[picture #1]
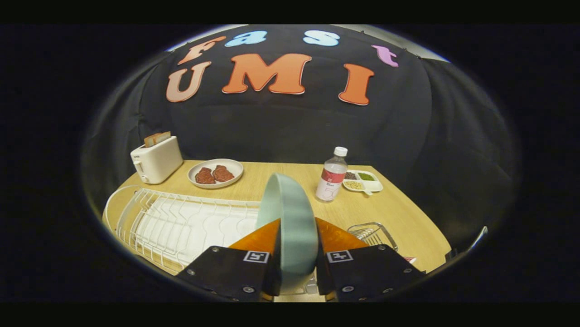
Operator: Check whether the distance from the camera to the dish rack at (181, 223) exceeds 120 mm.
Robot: Yes
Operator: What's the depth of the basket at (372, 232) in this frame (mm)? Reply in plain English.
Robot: About 285 mm from the camera.
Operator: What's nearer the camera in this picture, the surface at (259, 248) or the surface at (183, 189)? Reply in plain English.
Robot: the surface at (259, 248)
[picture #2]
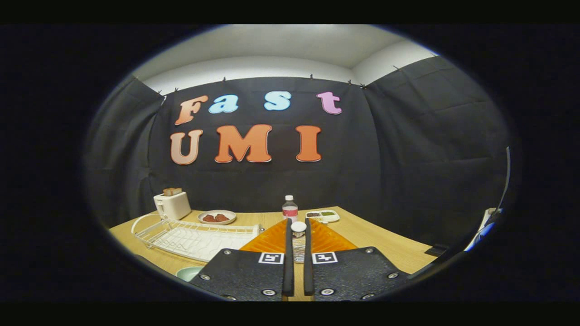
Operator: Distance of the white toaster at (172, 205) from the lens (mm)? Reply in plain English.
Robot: Roughly 487 mm from the viewpoint.
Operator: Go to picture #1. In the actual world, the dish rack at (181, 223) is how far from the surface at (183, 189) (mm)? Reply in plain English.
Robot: About 162 mm, straight-line.
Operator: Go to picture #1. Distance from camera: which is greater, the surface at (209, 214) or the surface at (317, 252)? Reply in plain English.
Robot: My answer is the surface at (209, 214).
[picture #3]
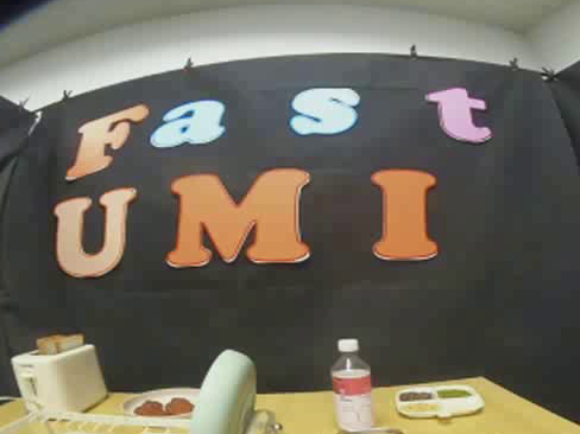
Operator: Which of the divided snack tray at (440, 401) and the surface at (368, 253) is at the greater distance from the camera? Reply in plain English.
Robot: The surface at (368, 253) is the farther one.
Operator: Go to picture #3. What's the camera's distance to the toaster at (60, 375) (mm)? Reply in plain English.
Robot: It's roughly 586 mm from the lens.
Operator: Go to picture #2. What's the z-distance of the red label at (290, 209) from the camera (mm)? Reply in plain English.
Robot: I'd say 528 mm.
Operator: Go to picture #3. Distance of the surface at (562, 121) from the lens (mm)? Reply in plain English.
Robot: Its depth is about 910 mm.
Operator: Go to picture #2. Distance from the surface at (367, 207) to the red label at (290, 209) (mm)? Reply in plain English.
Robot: Estimated: 643 mm.
